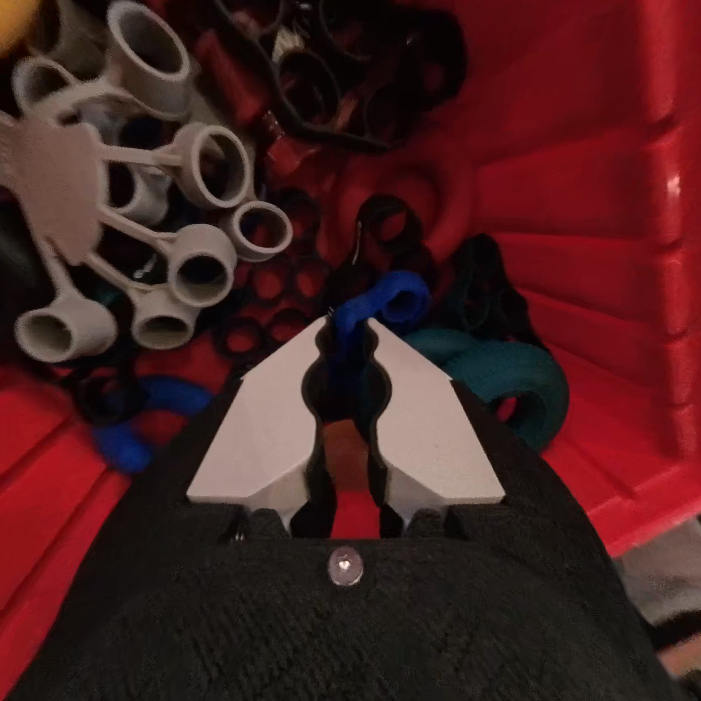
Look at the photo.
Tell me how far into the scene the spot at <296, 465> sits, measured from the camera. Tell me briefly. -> The camera is 7.0 cm from the spot at <296, 465>.
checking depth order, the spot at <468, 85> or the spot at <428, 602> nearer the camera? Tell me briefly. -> Looks like the spot at <428, 602>.
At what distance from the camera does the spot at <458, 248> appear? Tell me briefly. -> Somewhere near 15.5 cm.
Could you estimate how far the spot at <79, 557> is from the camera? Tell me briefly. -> Maybe 13.7 cm.
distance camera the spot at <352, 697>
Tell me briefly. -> Somewhere near 3.9 cm.
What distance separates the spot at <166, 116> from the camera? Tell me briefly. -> 9.8 cm, roughly.
